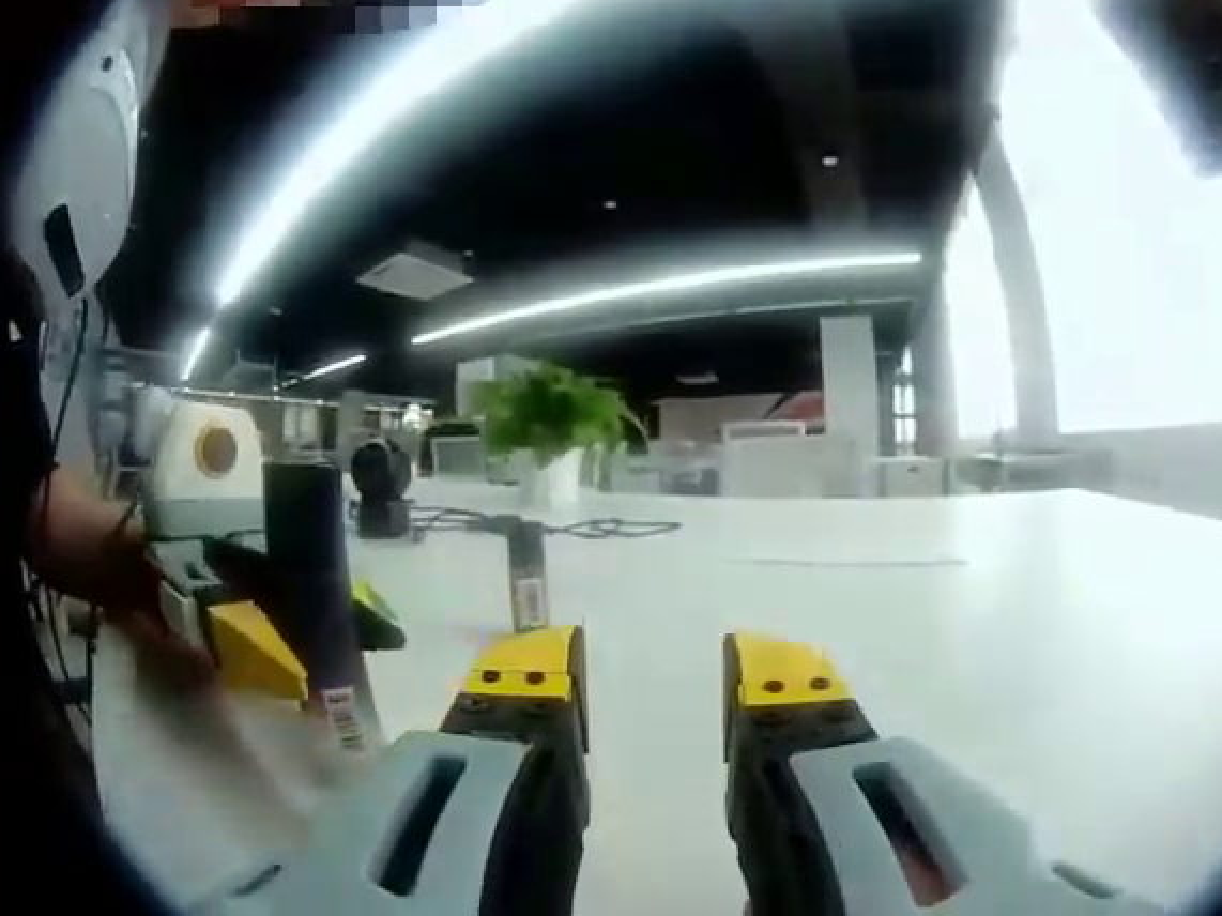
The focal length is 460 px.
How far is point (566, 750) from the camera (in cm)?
6.3
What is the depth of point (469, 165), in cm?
242.7
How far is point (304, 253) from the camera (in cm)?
286.8
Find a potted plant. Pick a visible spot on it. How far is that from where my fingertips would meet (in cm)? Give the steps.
Where the fingertips would meet: at (709, 599), depth ≈ 12.8 cm
Potted plant: at (548, 414), depth ≈ 88.3 cm
Forward = object depth - fingertip depth = 88.3 - 12.8 = 75.5 cm
Right of the fingertips ≈ -25.5 cm
Down from the fingertips ≈ -5.6 cm
Distance = sqrt(forward^2 + right^2 + down^2) = sqrt(75.5^2 + (-25.5)^2 + (-5.6)^2) = 79.9 cm
